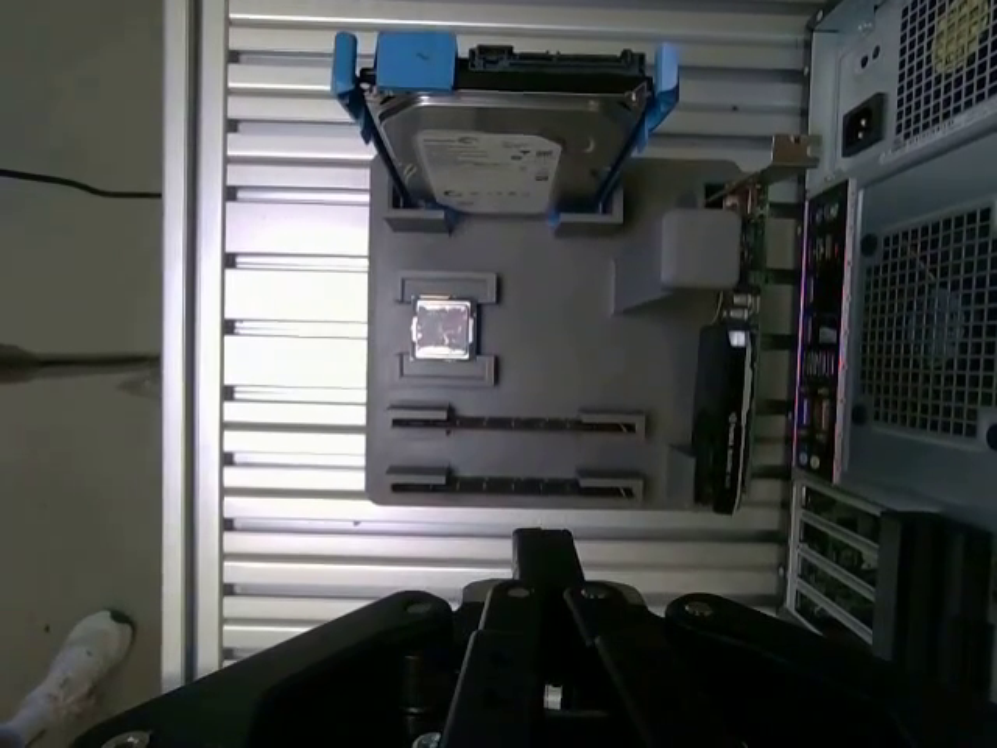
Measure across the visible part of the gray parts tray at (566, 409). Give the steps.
Physical span ≈ 16.3 cm
Edges: (544, 506), (549, 228)
Apparent span = √((549 - 544)² + (506 - 228)²) = 278 px
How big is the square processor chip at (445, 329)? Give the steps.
Physical span ≈ 3.5 cm
Edges: (412, 329), (474, 329)
Apparent span = 474 - 412 = 62 px
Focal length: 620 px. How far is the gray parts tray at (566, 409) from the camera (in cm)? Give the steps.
Depth = focal length × physical span / apparent span = 620 × 16.3 / 278 = 36.4 cm
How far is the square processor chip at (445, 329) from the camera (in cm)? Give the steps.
Depth = focal length × physical span / apparent span = 620 × 3.5 / 62 = 35.0 cm
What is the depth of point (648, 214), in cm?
35.8
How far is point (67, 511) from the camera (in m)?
1.161
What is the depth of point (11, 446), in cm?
115.1
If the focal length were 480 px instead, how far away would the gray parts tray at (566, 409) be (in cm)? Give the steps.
Depth = focal length × physical span / apparent span = 480 × 16.3 / 278 = 28.1 cm
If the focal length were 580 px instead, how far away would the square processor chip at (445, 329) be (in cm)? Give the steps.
Depth = focal length × physical span / apparent span = 580 × 3.5 / 62 = 32.7 cm
